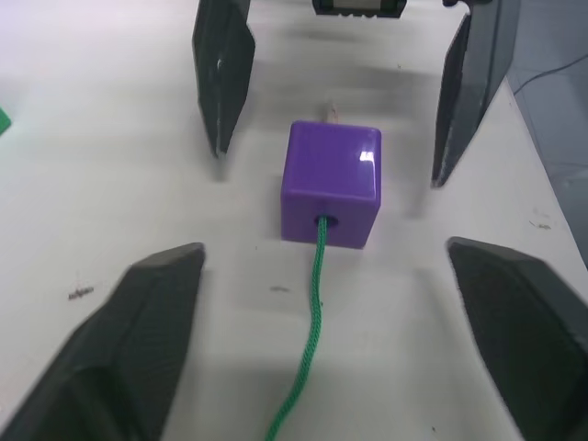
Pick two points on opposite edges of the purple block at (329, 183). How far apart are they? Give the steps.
Real size ≈ 2.7 cm
Edge pixels: (283, 179), (379, 189)
Apparent size = √((379 - 283)² + (189 - 179)²) = 97 px
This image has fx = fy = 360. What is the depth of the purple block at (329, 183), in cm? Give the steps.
Depth = focal length × real size / apparent size = 360 × 2.7 / 97 = 10.0 cm
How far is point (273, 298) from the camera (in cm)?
11.0
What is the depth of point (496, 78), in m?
0.104
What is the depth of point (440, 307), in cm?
10.8
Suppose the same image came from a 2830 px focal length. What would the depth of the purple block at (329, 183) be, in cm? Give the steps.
Depth = focal length × real size / apparent size = 2830 × 2.7 / 97 = 78.8 cm
